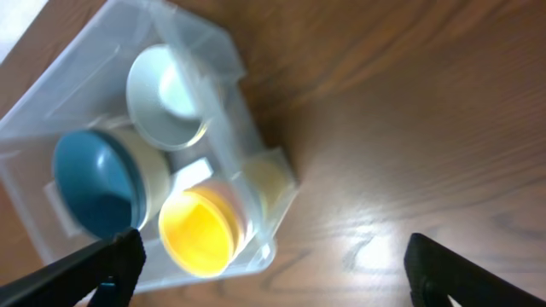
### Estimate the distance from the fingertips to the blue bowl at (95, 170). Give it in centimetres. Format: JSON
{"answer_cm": 44.4}

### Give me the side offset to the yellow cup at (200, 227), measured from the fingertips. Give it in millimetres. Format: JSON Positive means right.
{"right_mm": -68}

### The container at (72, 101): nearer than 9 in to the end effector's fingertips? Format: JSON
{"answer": false}

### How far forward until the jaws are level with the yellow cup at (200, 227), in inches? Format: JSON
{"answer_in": 5.4}

